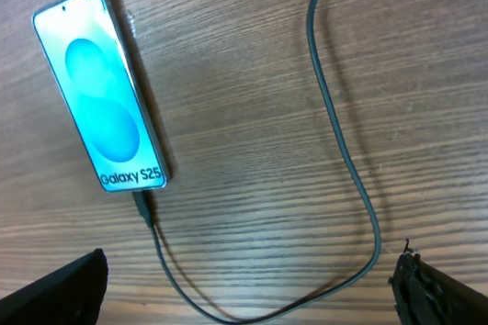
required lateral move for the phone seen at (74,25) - left
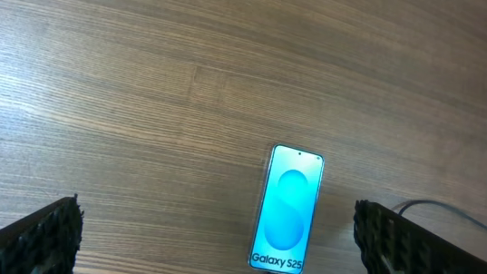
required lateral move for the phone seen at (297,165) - right
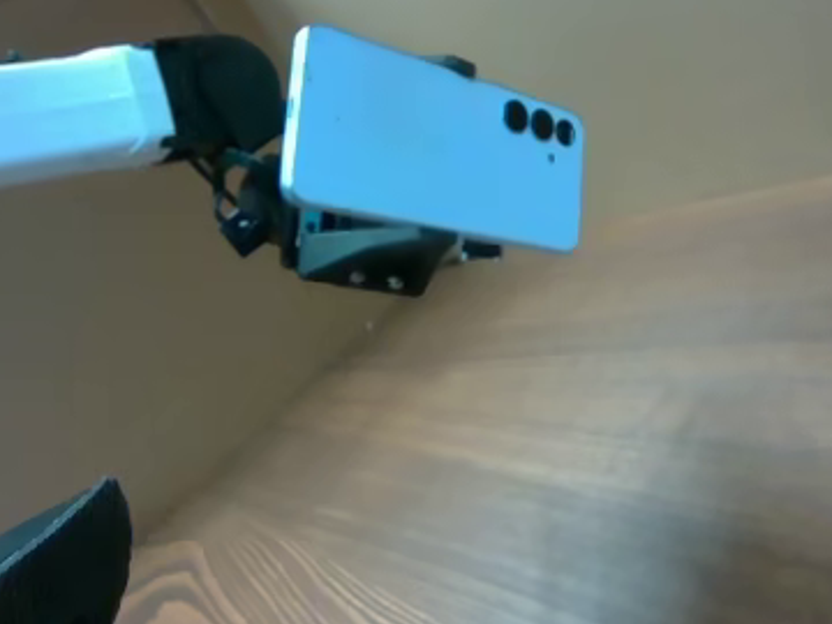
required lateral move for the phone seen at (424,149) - left
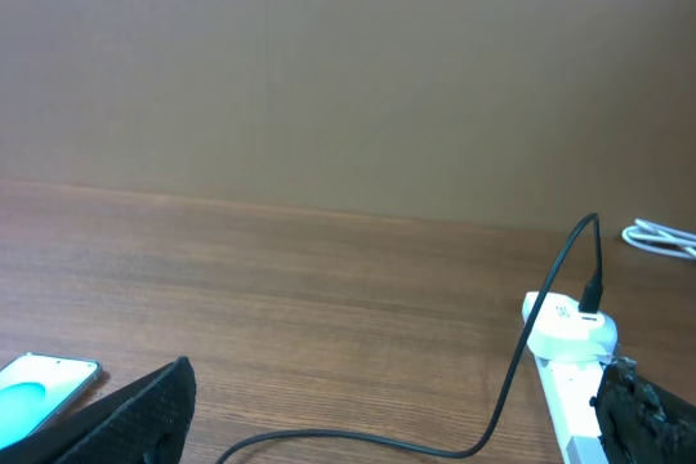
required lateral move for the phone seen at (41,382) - left
